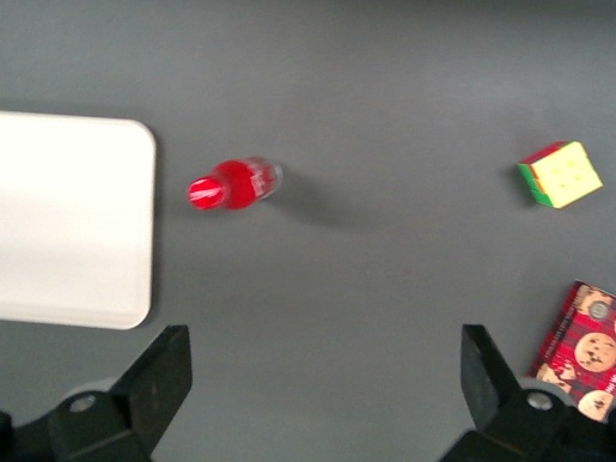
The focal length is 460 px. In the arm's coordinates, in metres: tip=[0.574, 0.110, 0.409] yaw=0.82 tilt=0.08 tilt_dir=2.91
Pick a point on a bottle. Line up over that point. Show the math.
Bottle: pixel (237, 183)
Where the gripper would land: (358, 198)
Gap right in the image ≈ -0.111 m
Gap up in the image ≈ 0.031 m
Image right, in the arm's axes = (cos(yaw), sin(yaw)) = (cos(0.82), sin(0.82)) = (0.682, 0.731)
Image up, in the arm's axes = (-sin(yaw), cos(yaw)) = (-0.731, 0.682)
Move = gap right × image right + gap up × image up = -0.111 × (0.682, 0.731) + 0.031 × (-0.731, 0.682) = (-0.098, -0.060) m
Target = tip + move = (0.574, 0.110) + (-0.098, -0.060) = (0.476, 0.050) m
Distance to move = √((-0.098)² + (-0.060)²) = 0.115 m
Already lined up (within 0.02 m)? 0.115 ≥ 0.02, so no
